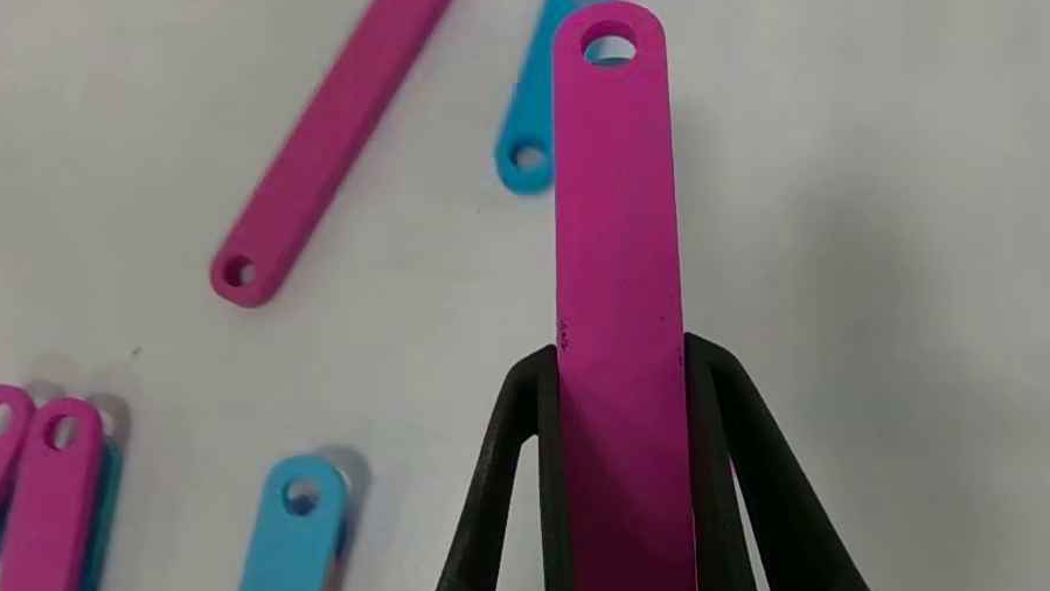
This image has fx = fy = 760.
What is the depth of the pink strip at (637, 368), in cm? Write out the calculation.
Real size ≈ 2.1 cm
Opposite edges: (558, 373), (685, 366)
Size in pixels = √((685 - 558)² + (373 - 366)²) = 127 px
Depth = focal length × real size / size in pixels = 760 × 2.1 / 127 = 12.6 cm
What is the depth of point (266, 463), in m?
0.196
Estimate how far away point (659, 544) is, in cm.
12.0
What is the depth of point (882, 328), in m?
0.181
